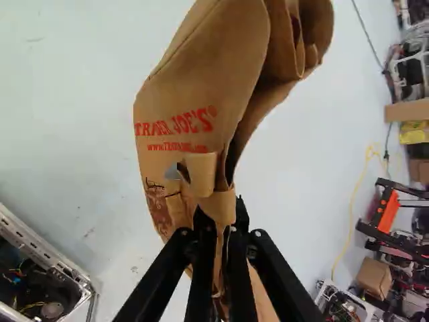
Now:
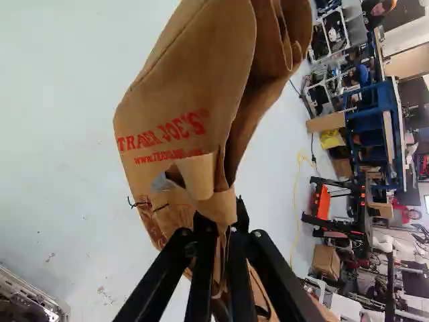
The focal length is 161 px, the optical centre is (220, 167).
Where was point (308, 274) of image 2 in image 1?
[349, 287]
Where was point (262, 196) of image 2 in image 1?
[313, 195]
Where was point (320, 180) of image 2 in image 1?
[390, 184]
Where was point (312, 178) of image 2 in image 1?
[379, 179]
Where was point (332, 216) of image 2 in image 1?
[395, 228]
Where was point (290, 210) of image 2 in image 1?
[344, 215]
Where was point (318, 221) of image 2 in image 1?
[376, 233]
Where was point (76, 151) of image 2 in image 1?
[117, 127]
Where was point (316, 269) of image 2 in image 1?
[360, 284]
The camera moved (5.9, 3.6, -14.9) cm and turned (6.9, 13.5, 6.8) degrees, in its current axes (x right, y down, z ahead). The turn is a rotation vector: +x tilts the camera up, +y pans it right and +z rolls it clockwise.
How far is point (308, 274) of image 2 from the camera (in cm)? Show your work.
Same point in image 1: (349, 287)
Lens distortion: too large to triangulate
Depth by eye: about 217.8 cm
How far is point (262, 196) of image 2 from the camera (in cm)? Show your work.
Same point in image 1: (313, 195)
Lens distortion: small
Without the rotation = (313, 195) rotated by (-6.9, -13.5, -6.8) degrees = (273, 203)
Parallax in x = 273 - 262 = 11 px
Pixels from centre = 273 - 220 = 53 px
Depth = (focal length * move right - pixels from centre * move ahead) / parallax = (161 * 5.9 - 53 * (-14.9)) / 11 = (949.9 - (-789.7)) / 11 = 1739.6 / 11 = 158.1 cm
